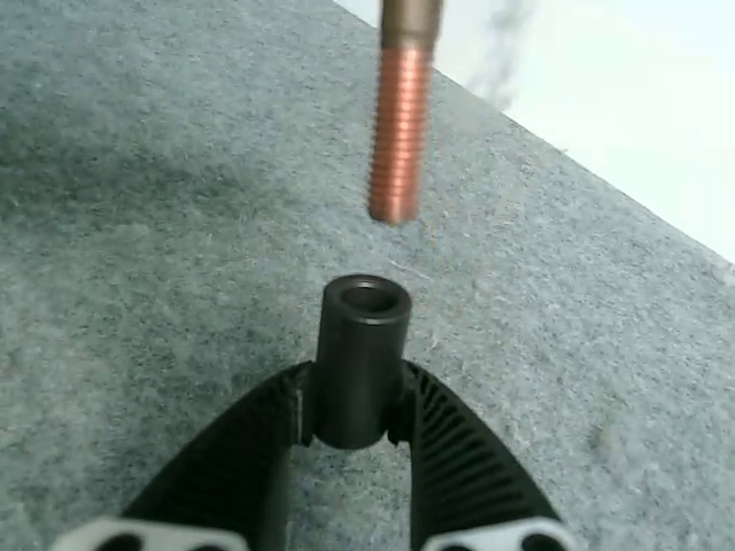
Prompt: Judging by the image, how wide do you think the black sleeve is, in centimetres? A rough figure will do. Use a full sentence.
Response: The black sleeve measures 2 cm across.

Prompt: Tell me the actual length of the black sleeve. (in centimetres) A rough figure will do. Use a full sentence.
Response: The estimated length of the black sleeve is 4 cm.

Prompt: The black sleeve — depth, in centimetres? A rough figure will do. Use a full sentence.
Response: The estimated depth of the black sleeve from the camera is 11 cm.

